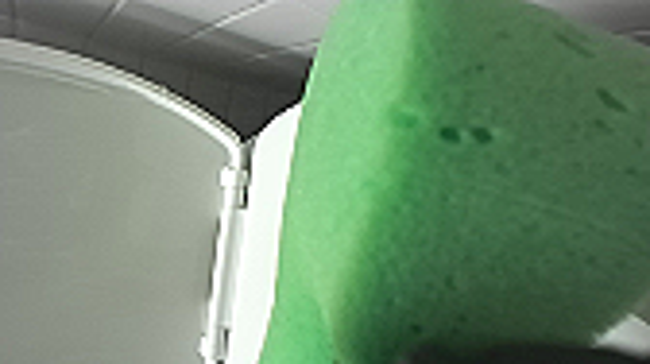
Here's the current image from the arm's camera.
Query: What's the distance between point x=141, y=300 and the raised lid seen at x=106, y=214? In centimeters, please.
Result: I'd say 10.2 cm.
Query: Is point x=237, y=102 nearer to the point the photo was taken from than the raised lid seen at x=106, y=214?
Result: no
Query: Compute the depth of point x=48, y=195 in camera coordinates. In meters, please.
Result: About 0.341 m.
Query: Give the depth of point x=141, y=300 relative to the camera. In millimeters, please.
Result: The depth is 375 mm.
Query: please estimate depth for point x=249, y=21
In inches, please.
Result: Looks like 13.2 in.
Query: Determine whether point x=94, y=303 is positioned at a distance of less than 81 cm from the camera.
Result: yes
